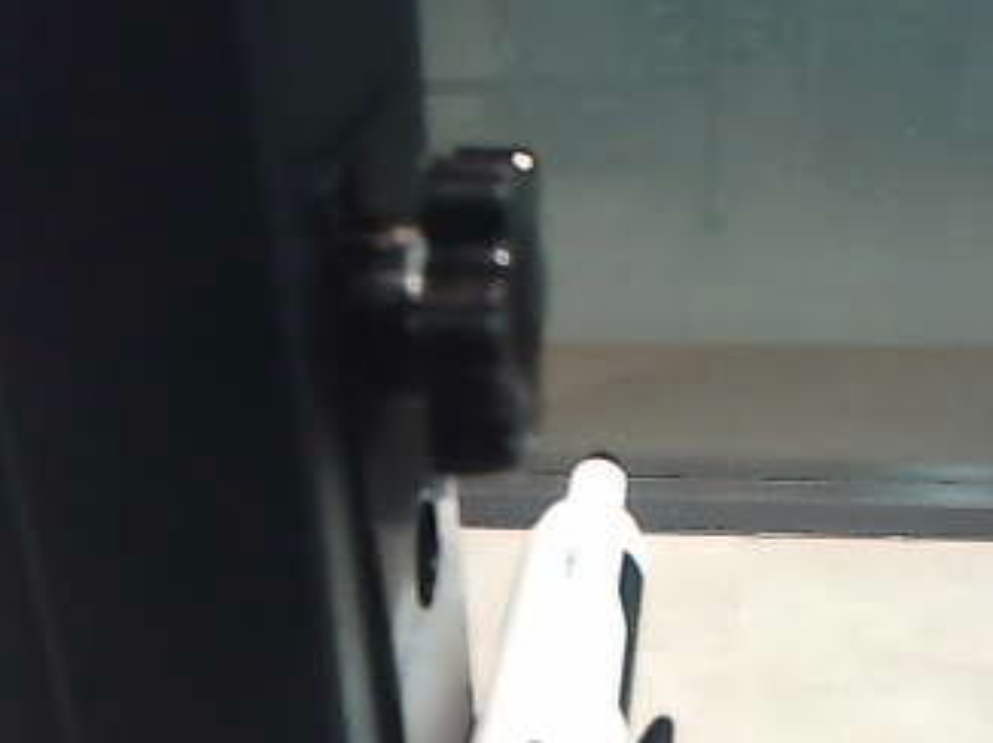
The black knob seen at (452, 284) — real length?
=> It's about 2.1 cm long.
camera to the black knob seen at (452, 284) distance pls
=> Roughly 8.5 cm.
